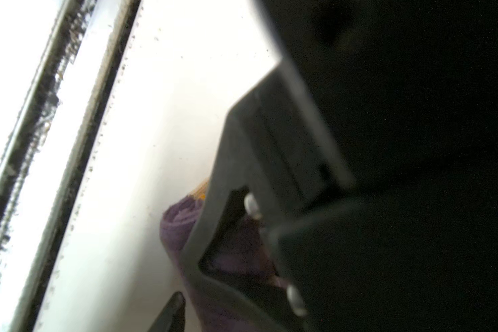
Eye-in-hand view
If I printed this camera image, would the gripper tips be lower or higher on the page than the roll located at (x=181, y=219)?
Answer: Lower
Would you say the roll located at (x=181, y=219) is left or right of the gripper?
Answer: left
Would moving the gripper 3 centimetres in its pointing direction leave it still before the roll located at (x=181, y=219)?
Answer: Nope
